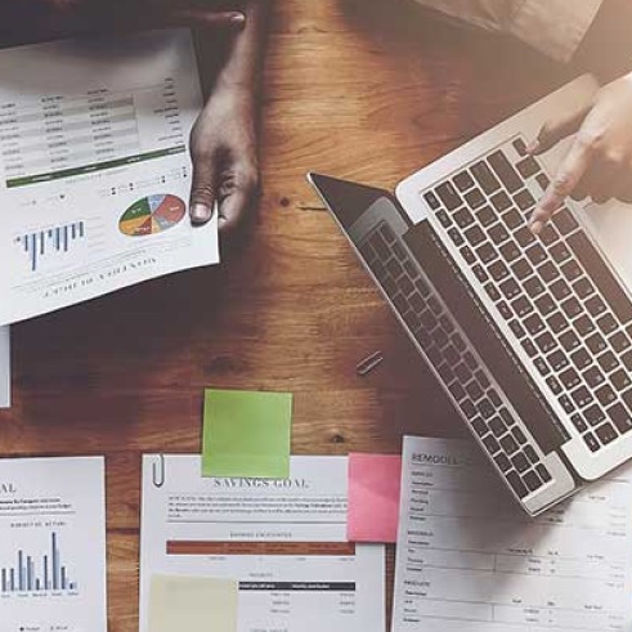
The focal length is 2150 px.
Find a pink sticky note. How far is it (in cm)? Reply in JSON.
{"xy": [373, 497], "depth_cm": 186.9}
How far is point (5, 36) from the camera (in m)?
1.897
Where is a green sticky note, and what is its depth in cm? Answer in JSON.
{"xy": [246, 434], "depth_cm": 187.1}
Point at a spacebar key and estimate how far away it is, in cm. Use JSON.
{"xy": [603, 277], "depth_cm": 183.6}
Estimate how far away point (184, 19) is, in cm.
188.7
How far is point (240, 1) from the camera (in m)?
1.895
